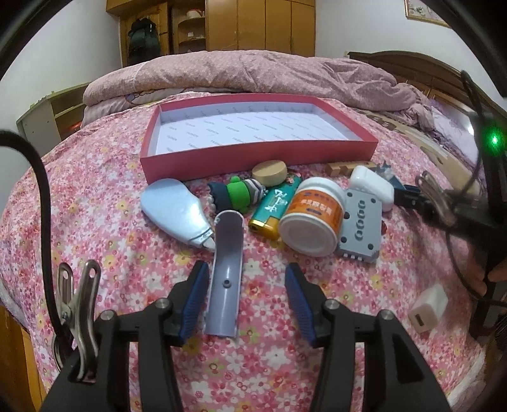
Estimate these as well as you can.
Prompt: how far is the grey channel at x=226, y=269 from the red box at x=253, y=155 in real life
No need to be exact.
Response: 10cm

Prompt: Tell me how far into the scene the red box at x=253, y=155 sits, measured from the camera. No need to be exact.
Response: 17cm

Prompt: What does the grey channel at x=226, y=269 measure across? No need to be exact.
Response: 2cm

